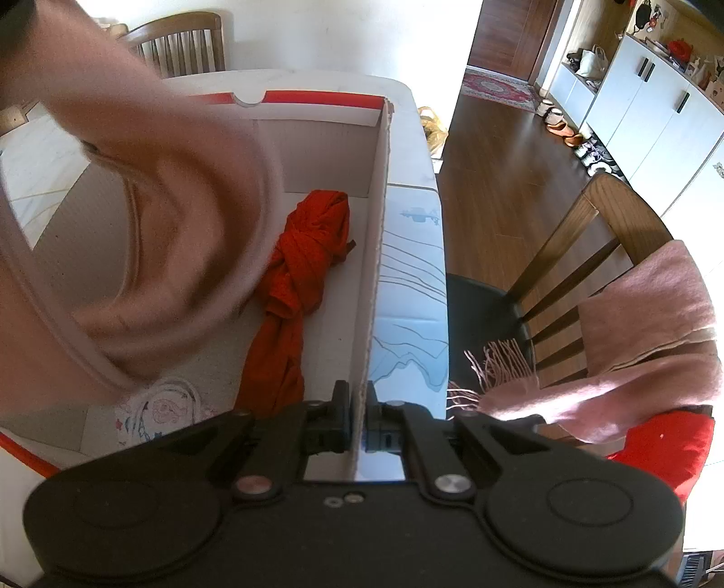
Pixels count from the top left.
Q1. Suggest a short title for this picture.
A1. Sorting Fabrics at the Table

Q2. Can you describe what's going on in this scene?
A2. A black two-fingered gripper is at the edge of an open box on a table, with a knotted red cloth inside and a blurry pinkish-brown fabric in front of it. To the right, a pink fringed cloth and a red cloth hang on a wooden chair. Behind that, a wood-floored hallway has shoes beside white cabinets and a rug near a brown door.

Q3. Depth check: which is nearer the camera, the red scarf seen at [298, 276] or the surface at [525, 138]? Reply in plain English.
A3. I'd say the red scarf seen at [298, 276].

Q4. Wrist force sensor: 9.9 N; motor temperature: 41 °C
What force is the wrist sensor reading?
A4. The wrist force sensor reads 9.9 N.

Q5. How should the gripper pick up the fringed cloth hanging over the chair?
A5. Pinch a fold and lift slowly

